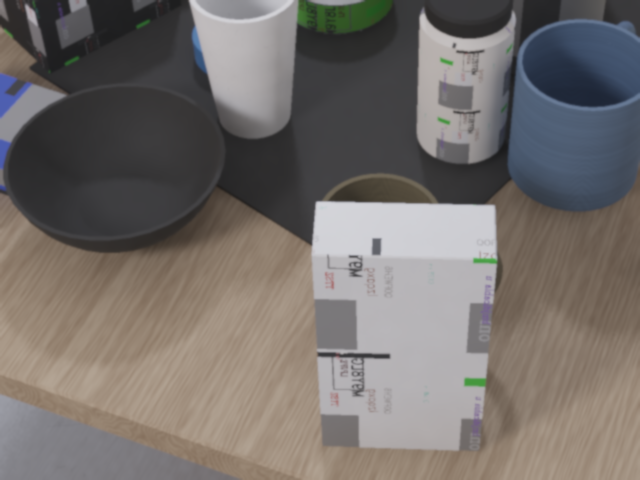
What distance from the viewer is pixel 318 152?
970 millimetres

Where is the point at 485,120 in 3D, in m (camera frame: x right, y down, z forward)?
(0.109, -0.079, 0.924)

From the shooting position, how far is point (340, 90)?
1012 millimetres

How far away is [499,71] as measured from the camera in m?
0.899

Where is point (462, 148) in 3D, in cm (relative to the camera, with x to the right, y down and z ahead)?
(9.5, -6.1, 93.9)

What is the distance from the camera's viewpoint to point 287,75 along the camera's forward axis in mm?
951

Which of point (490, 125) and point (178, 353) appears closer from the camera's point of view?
point (178, 353)

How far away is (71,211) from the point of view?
3.063 feet

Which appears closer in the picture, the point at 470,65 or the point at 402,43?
the point at 470,65

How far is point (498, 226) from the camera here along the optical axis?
92.3 cm

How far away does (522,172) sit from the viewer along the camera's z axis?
92.8 centimetres

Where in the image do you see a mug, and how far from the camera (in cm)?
[571, 137], 87.8 cm

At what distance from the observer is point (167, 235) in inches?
34.66

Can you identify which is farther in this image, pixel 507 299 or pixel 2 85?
pixel 2 85

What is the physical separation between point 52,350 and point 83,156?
0.506 feet

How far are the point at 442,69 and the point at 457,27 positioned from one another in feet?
0.118

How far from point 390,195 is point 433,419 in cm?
13.5

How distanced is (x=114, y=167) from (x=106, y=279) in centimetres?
9.4
